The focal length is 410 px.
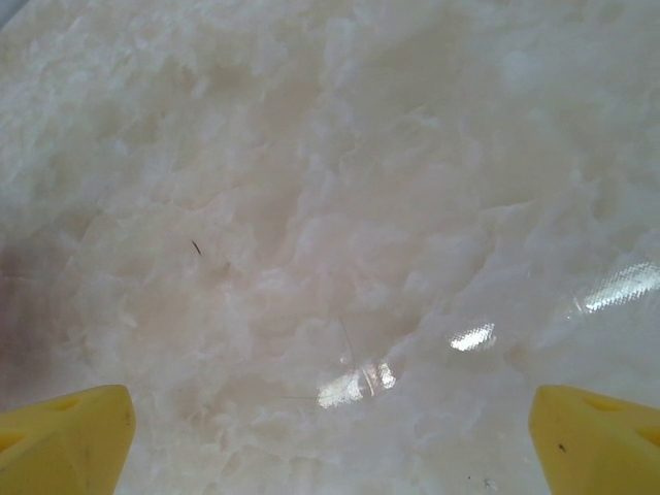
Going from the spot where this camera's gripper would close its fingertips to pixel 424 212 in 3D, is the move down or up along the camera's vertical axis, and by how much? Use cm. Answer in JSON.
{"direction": "up", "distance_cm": 5.5}

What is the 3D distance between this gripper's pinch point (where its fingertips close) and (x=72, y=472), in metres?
0.052

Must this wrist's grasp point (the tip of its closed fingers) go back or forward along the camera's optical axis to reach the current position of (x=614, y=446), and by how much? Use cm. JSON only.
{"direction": "back", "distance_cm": 2.6}

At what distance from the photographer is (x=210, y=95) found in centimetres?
26.5

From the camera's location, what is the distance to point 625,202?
171 millimetres

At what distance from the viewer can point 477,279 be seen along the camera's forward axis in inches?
7.44

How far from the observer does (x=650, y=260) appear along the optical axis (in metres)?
0.165

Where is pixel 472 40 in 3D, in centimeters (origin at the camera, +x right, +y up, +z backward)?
(7.3, 10.7, -20.5)

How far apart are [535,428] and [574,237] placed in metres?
0.113

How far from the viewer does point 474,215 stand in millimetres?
193

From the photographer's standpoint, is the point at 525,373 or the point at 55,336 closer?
the point at 525,373

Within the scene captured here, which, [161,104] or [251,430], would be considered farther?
[161,104]

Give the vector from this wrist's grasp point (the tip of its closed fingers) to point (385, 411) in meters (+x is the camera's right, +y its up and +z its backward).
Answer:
(0.026, -0.043, -0.104)

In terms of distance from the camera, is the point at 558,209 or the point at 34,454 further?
the point at 558,209

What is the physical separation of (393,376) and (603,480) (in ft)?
0.429

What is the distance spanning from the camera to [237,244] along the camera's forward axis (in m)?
0.242

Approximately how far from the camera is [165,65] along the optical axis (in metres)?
0.285

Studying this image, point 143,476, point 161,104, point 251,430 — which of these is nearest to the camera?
point 251,430

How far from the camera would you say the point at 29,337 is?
30.4 cm

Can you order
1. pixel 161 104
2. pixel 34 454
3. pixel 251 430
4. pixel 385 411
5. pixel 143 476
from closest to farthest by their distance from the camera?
pixel 34 454 → pixel 385 411 → pixel 251 430 → pixel 143 476 → pixel 161 104

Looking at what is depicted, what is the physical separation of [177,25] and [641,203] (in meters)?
0.301

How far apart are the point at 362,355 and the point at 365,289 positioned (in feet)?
0.109

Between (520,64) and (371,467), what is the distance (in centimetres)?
20.8

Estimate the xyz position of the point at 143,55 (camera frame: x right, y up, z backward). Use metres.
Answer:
(-0.137, 0.144, -0.295)

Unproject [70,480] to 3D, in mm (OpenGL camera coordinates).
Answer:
(-47, -42, -73)

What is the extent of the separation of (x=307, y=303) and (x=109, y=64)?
0.249m

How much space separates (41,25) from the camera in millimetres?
349
